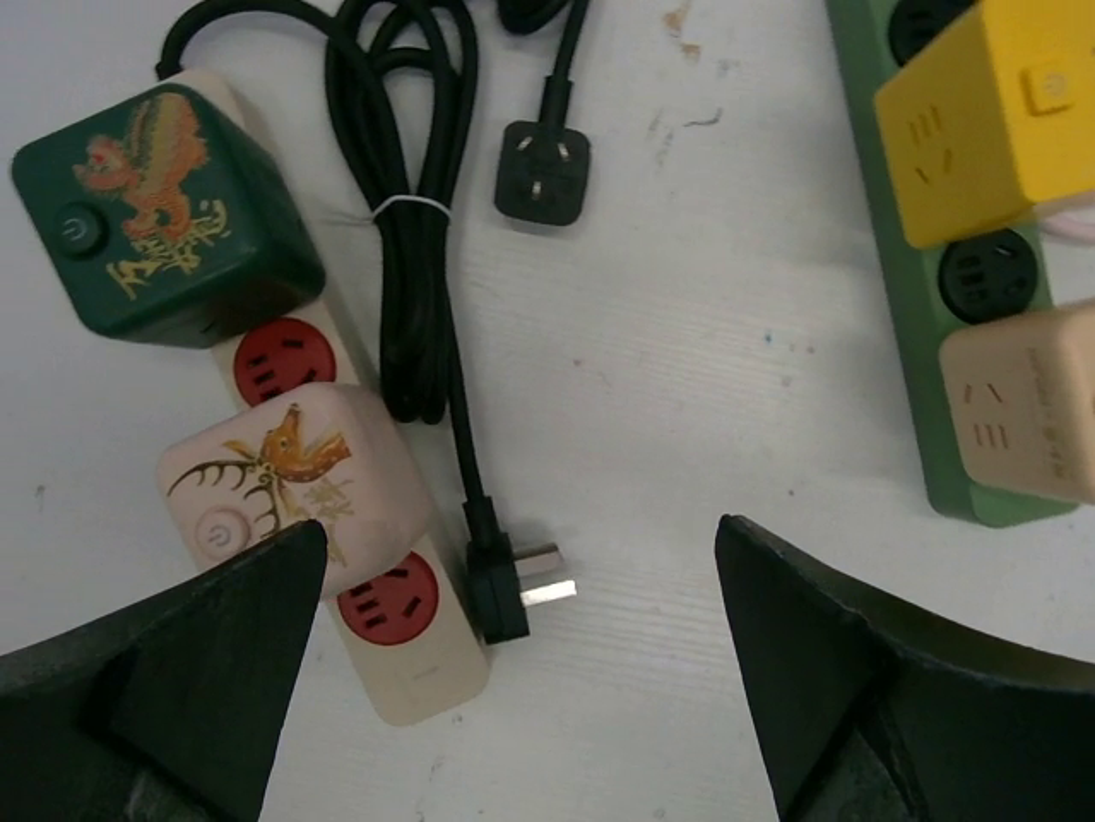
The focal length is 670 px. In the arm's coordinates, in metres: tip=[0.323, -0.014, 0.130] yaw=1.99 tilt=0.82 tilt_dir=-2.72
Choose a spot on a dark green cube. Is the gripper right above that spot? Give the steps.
Dark green cube: pixel (163, 206)
Spot straight below the gripper: (536, 470)
Offset right in the picture ≈ -0.096 m
Offset up in the picture ≈ 0.079 m
Picture right, in the arm's axes = (cos(yaw), sin(yaw)) = (cos(1.99), sin(1.99)) = (-0.407, 0.913)
Picture up, in the arm's axes = (-sin(yaw), cos(yaw)) = (-0.913, -0.407)
Move = offset right * picture right + offset up * picture up = -0.096 * (-0.407, 0.913) + 0.079 * (-0.913, -0.407) = (-0.033, -0.120) m
Goal = tip + move = (0.323, -0.014) + (-0.033, -0.120) = (0.290, -0.134) m
Distance to move = sqrt((-0.033)^2 + (-0.120)^2) = 0.124 m
Lined up (within 0.02 m)? 0.124 >= 0.02, so no
